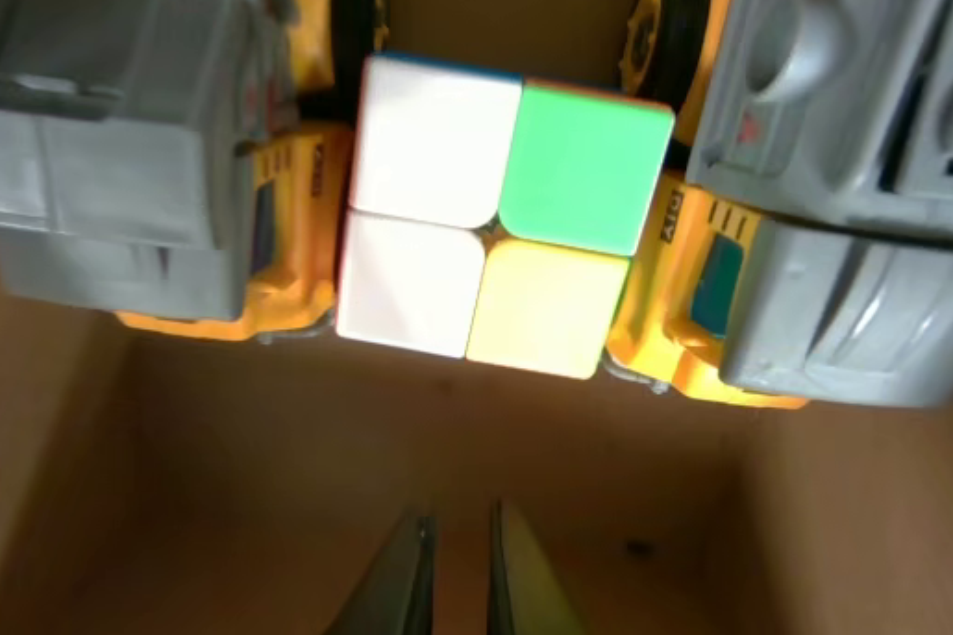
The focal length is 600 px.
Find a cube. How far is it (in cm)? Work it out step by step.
Position in the image: (550, 289)
Edge pixels: (480, 297), (609, 320)
Apparent size = sqrt((609 - 480)^2 + (320 - 297)^2) = 131 px
True size ≈ 2.4 cm
Distance from the camera = focal length * true size / apparent size = 600 * 2.4 / 131 = 11.0 cm
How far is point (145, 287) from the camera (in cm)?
9.1
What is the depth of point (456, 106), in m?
0.10
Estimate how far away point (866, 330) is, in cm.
8.9
